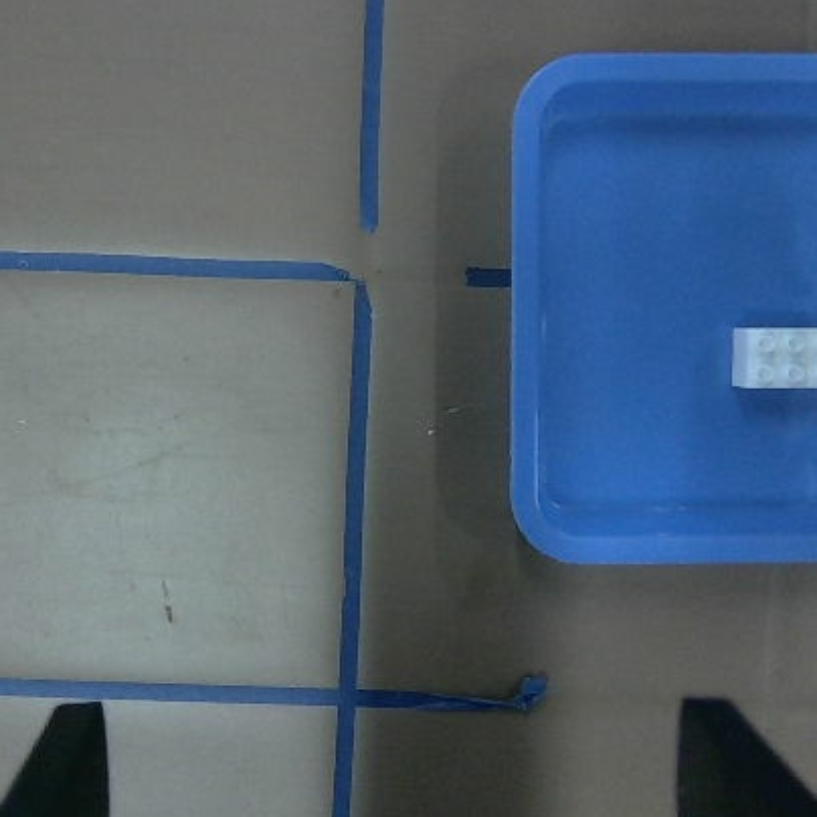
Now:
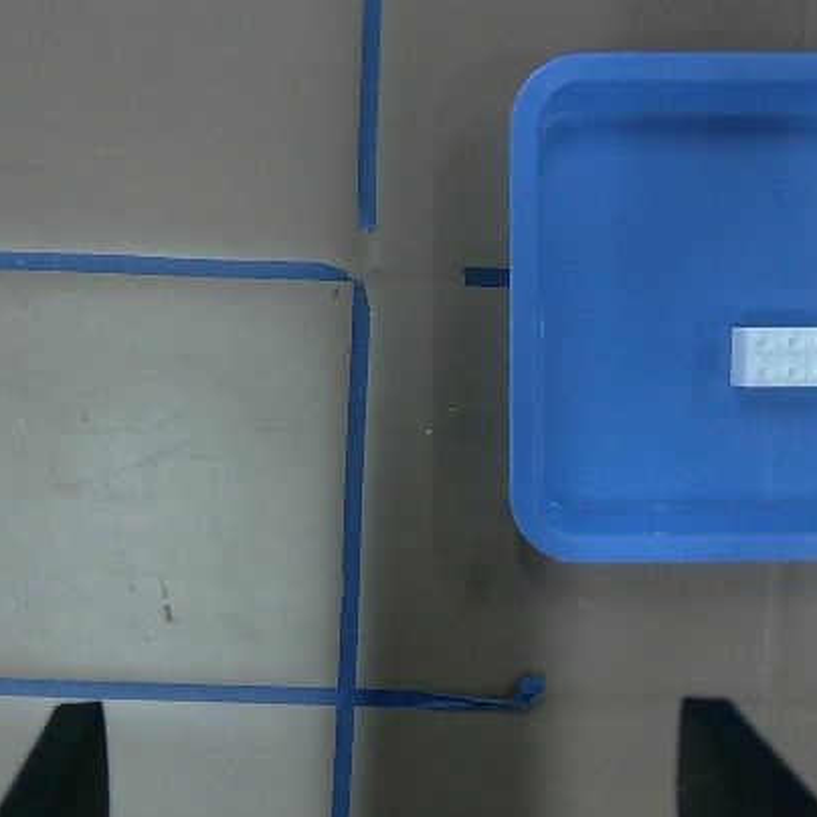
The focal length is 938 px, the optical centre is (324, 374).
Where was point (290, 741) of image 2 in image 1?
[291, 741]
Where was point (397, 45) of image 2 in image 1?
[399, 45]
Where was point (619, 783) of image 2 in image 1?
[620, 784]
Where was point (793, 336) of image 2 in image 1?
[794, 337]
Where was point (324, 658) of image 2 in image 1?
[325, 658]
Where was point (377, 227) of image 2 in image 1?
[378, 227]
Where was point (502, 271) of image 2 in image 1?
[504, 271]
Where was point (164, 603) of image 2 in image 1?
[165, 604]
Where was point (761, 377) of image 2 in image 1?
[762, 378]
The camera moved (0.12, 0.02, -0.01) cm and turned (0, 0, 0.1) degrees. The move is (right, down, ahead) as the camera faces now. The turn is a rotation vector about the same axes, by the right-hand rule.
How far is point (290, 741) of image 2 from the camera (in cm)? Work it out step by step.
Same point in image 1: (291, 741)
Lens distortion: small
Without the rotation = (291, 741) rotated by (0, 0, -0.1) degrees = (292, 741)
Shift in x = 292 − 290 = 2 px, too small to triangulate
Depth by eye ≈ 53.3 cm
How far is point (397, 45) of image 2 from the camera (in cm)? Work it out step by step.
Same point in image 1: (399, 45)
Lens distortion: small
Without the rotation = (399, 45) rotated by (0, 0, -0.1) degrees = (398, 45)
Shift in x = 398 − 397 = 1 px, too small to triangulate
Depth by eye ≈ 51.3 cm
